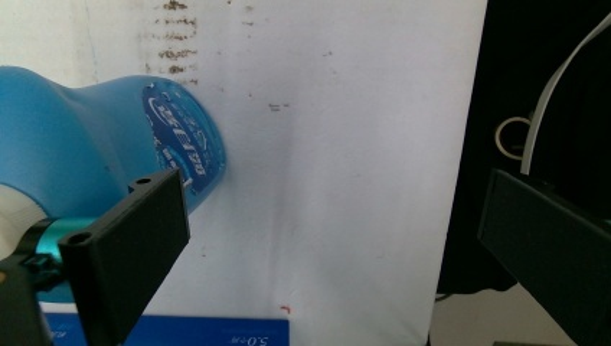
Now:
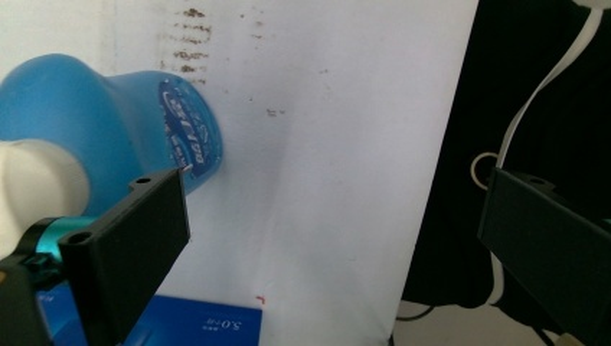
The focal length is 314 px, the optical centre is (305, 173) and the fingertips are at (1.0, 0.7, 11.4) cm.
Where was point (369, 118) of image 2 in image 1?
[384, 101]
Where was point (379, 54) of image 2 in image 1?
[388, 26]
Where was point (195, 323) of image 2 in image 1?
[218, 343]
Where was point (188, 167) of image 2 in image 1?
[187, 183]
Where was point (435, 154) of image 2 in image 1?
[461, 133]
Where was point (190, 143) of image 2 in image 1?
[187, 153]
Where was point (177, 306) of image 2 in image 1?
[198, 325]
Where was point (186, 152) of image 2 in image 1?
[183, 164]
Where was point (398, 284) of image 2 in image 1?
[431, 280]
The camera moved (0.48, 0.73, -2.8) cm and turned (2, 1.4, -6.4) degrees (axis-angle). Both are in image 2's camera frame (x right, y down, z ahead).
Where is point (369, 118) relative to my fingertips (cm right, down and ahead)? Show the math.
In image 1: (384, 101)
Lens distortion: small
Corrected for the turn = (384, 101) rotated by (-2, -1.4, 6.4) degrees = (382, 122)
Parallax in x = 382 - 369 = 13 px
Pixels from centre = 382 - 305 = 77 px
Depth = (focal length * move right - pixels from centre * move ahead) / parallax = (314 * 0.48 - 77 * (-2.8)) / 13 = (150.72 - (-215.6)) / 13 = 366.32 / 13 = 28.2 cm
Right of the camera = (x - centre x) * depth / focal length = (369 - 305) * 28.2 / 314 = 5.7 cm
Down from the camera = (y - centre y) * depth / focal length = (118 - 173) * 28.2 / 314 = -4.9 cm
From the fingertips = (right, down, depth) - fingertips = (5.7, -4.9, 28.2) - (1.0, 0.7, 11.4) = (4.7, -5.6, 16.8) cm
Between the fingers? no
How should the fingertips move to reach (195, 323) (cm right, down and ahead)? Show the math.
In image 1: (218, 343)
Lens distortion: small
Corrected for the turn = (218, 343) rotated by (-2, -1.4, 6.4) degrees = (188, 347)
Parallax in y = 347 - 323 = 24 px
Pixels from centre = 347 - 173 = 174 px
Depth = (focal length * move down - pixels from centre * move ahead) / parallax = (314 * 0.73 - 174 * (-2.8)) / 24 = (229.22 - (-487.2)) / 24 = 716.42 / 24 = 29.9 cm
Right of the camera ~ -10.6 cm
Down from the camera ~ 14.4 cm
From the fingertips = (right, down, depth) - fingertips = (-10.6, 14.4, 29.9) - (1.0, 0.7, 11.4) = (-11.6, 13.7, 18.5) cm
Between the fingers? no
